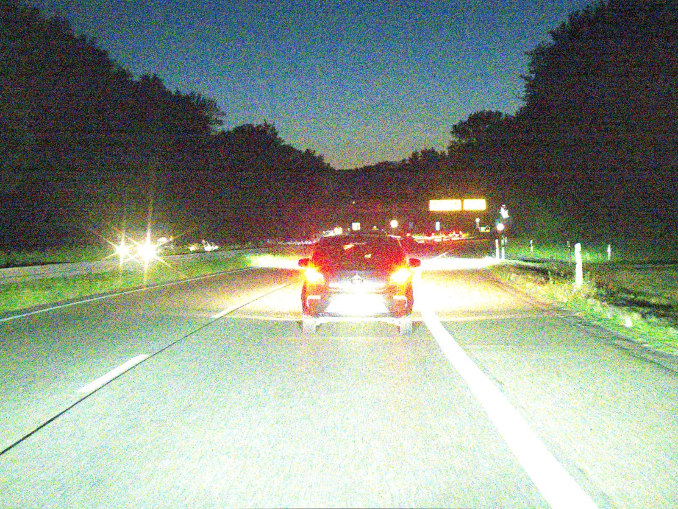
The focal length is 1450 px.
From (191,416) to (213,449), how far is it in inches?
74.4

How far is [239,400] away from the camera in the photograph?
1336 centimetres

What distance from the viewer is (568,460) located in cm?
999

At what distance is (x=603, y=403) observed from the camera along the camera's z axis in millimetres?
13307

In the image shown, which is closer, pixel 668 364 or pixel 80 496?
pixel 80 496

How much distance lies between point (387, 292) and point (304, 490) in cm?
1103

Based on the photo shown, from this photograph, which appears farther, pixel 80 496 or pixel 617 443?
pixel 617 443

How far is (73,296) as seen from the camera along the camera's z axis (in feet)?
106

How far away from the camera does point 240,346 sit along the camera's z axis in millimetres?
19632

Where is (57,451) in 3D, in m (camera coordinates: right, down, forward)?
(-1.97, 1.37, 10.18)

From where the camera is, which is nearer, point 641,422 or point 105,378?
point 641,422

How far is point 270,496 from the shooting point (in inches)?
340

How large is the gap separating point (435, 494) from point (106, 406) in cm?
487

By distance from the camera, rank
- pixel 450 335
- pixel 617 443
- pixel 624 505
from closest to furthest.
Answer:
pixel 624 505, pixel 617 443, pixel 450 335

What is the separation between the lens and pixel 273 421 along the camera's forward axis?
1192 centimetres

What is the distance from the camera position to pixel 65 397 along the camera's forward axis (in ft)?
44.6

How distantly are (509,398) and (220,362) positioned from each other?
15.2 ft

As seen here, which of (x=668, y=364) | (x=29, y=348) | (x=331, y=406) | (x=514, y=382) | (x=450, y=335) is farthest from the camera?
(x=450, y=335)

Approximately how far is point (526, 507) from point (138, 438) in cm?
363

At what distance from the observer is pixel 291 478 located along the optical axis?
9.22m

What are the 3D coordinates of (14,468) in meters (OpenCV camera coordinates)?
(-2.12, 1.39, 9.52)

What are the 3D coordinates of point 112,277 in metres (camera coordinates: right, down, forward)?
(-6.05, 0.60, 38.92)

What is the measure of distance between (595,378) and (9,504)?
876 cm
